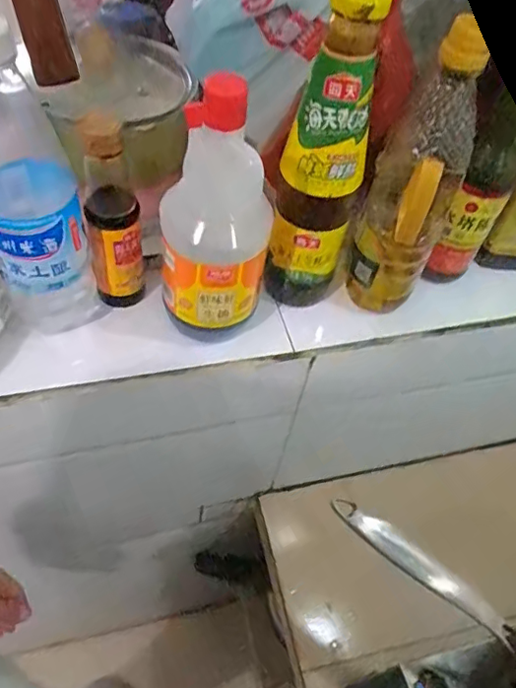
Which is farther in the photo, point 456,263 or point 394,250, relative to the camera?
point 456,263

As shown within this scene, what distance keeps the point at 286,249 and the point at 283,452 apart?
0.962 ft

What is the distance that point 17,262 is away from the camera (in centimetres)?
42.3

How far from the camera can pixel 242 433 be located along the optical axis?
0.621 meters

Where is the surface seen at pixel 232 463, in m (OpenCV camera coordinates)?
(-0.031, 0.147, 0.686)

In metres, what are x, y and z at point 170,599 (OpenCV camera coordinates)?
(-0.198, 0.582, 1.263)

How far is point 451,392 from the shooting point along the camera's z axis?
0.683 metres

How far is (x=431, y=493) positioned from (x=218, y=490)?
0.331 m

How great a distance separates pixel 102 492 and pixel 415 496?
459 millimetres

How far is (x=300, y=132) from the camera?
1.358ft

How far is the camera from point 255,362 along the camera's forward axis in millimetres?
515

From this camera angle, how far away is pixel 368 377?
1.937 ft

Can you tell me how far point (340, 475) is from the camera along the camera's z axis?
80.6 cm

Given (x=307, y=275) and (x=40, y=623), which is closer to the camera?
(x=307, y=275)

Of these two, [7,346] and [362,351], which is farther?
[362,351]

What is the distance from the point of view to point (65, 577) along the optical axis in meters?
1.175

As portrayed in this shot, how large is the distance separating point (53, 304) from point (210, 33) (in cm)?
26.3

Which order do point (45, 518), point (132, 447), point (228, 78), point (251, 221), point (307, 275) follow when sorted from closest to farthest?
1. point (228, 78)
2. point (251, 221)
3. point (307, 275)
4. point (132, 447)
5. point (45, 518)

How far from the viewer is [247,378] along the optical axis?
532 millimetres

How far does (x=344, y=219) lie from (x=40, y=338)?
0.920ft

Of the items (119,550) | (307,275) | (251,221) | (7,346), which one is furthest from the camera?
(119,550)

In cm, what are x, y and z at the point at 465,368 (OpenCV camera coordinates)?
(23.4, 2.7, 63.8)
